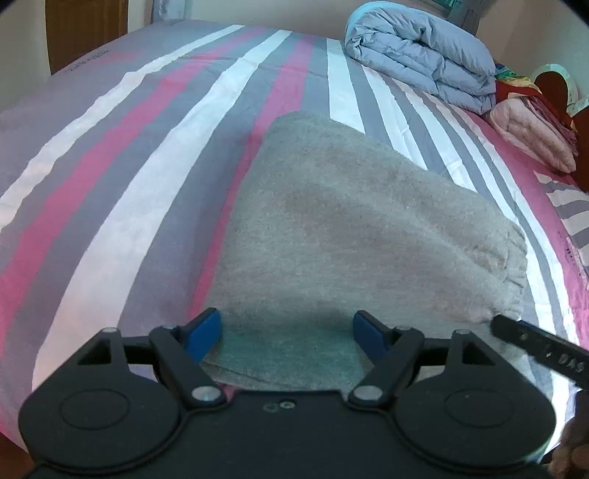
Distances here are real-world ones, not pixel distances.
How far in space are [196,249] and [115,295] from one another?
0.242 feet

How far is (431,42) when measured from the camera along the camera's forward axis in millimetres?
595

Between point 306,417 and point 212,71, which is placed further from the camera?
point 212,71

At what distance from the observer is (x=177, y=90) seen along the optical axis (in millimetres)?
380

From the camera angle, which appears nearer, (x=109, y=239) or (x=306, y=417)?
(x=306, y=417)

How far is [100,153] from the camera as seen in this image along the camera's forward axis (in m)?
0.261

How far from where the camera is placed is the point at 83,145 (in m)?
0.265

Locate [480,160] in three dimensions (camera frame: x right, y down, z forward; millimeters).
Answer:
(403, -178, 457)

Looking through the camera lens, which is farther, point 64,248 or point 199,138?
point 199,138

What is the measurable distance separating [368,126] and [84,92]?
53.5 centimetres

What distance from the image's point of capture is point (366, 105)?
0.457m

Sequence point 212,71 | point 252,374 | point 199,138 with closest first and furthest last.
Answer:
point 252,374
point 199,138
point 212,71

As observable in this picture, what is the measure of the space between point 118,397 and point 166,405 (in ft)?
0.044

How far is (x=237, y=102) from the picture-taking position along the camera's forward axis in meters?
0.373

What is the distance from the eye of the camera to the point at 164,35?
2.115ft

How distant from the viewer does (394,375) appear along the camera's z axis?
65 mm

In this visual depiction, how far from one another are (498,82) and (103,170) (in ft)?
3.730

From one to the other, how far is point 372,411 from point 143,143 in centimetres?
33.9

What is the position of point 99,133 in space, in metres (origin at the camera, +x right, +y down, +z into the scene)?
(-0.257, -0.152, 0.284)

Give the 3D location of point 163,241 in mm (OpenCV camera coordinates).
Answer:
(-101, -4, 207)

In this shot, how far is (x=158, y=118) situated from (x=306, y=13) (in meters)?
1.463

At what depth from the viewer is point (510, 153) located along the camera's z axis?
59.1 centimetres

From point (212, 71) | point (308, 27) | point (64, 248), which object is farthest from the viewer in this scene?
point (308, 27)
